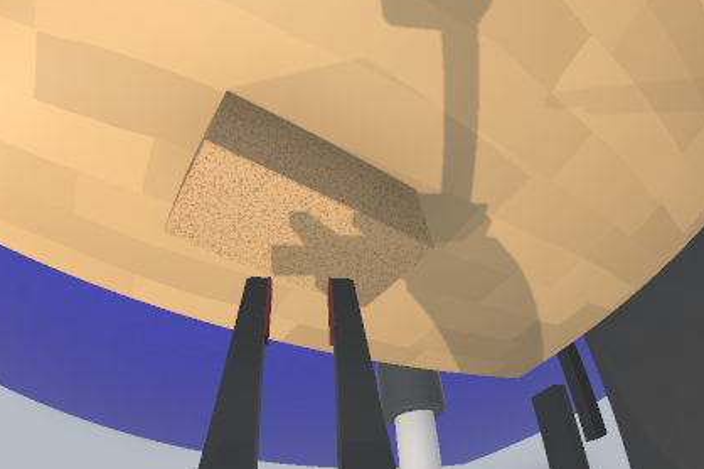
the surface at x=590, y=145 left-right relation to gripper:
right
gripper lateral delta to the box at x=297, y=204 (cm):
left: 0.2
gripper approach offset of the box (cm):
4.6
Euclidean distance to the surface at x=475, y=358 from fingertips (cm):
35.2
